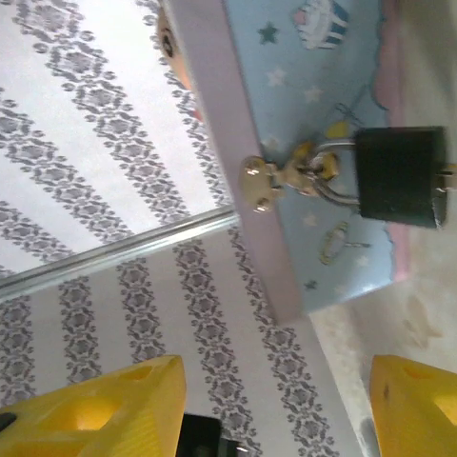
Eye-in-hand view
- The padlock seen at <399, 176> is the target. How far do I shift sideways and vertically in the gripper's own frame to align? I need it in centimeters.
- Right: 3.7 cm; up: 3.7 cm.
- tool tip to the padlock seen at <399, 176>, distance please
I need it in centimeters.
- Around 6.8 cm.
